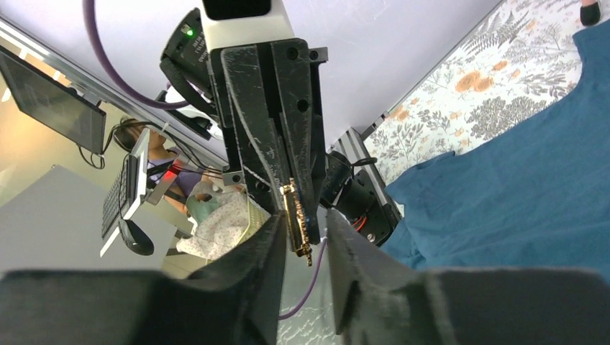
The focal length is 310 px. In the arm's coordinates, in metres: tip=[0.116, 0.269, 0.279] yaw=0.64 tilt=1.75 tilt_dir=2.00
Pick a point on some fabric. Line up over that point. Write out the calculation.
Fabric: at (507, 203)
Going straight down, the gripper lands: below the image
Offset right in the image ≈ 0.051 m
Offset up in the image ≈ 0.171 m
Image right, in the arm's axes = (cos(yaw), sin(yaw)) = (cos(0.64), sin(0.64)) = (0.802, 0.597)
Image up, in the arm's axes = (-sin(yaw), cos(yaw)) = (-0.597, 0.802)
Move = offset right · image right + offset up · image up = 0.051 · (0.802, 0.597) + 0.171 · (-0.597, 0.802) = (-0.061, 0.168) m
Goal = tip + move = (0.116, 0.269) + (-0.061, 0.168) = (0.055, 0.437) m
Distance to move = √((-0.061)² + 0.168²) = 0.179 m
Lined up to begin with (within 0.02 m)? 0.179 ≥ 0.02, so no
